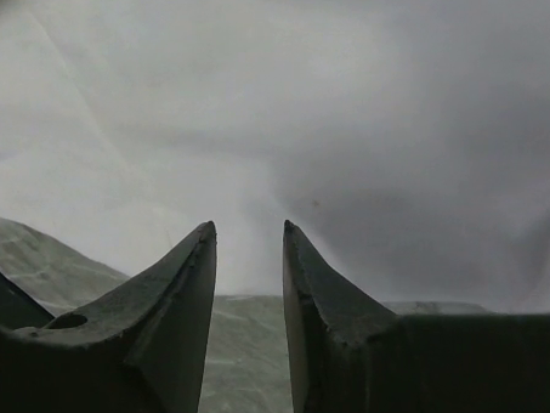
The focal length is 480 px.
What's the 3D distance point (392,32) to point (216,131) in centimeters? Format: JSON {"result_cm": 7.0}
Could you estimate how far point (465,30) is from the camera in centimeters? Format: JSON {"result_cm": 12.8}
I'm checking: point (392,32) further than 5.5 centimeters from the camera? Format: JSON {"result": true}
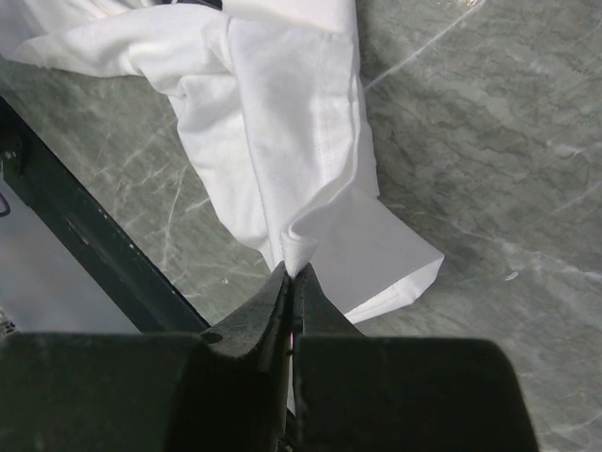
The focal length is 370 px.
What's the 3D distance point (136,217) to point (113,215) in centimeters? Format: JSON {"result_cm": 4.6}
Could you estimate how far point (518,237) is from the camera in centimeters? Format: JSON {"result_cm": 23.1}
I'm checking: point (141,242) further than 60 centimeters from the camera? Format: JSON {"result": false}
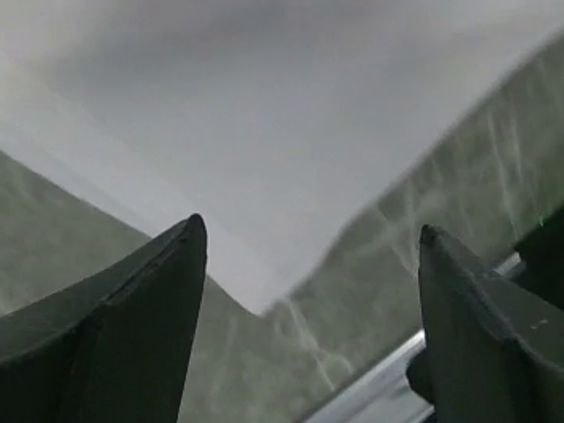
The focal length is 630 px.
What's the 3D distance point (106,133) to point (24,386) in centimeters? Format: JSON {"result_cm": 16.3}
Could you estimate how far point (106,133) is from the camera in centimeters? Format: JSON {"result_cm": 22.4}
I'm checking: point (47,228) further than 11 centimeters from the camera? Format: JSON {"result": true}
